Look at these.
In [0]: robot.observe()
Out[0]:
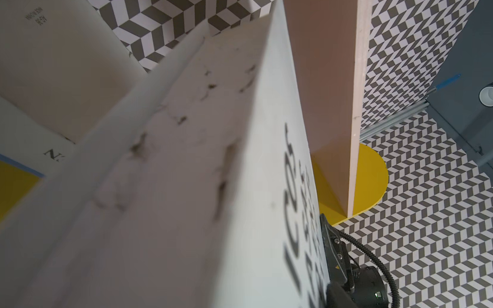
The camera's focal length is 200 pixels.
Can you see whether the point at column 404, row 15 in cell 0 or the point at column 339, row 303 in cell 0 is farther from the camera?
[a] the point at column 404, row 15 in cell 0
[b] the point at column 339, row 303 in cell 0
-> a
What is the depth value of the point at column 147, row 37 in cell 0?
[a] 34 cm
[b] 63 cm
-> a
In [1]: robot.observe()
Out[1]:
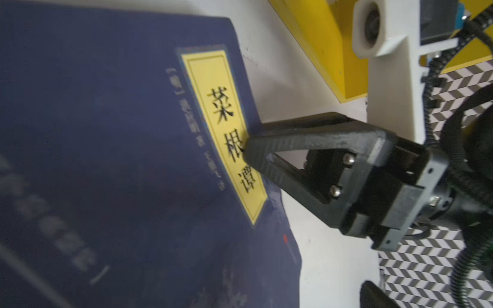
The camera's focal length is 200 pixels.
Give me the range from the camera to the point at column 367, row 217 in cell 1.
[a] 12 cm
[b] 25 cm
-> a
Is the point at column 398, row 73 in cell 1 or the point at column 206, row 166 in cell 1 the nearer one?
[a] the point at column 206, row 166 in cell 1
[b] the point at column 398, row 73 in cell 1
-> a
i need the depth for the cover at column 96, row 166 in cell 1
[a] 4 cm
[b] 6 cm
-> b
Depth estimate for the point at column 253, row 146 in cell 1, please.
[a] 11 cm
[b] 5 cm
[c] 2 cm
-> a
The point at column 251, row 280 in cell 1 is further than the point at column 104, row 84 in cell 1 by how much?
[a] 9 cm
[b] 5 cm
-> b
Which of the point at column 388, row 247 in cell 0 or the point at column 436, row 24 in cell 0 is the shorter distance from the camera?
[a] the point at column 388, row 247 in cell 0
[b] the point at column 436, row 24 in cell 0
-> b
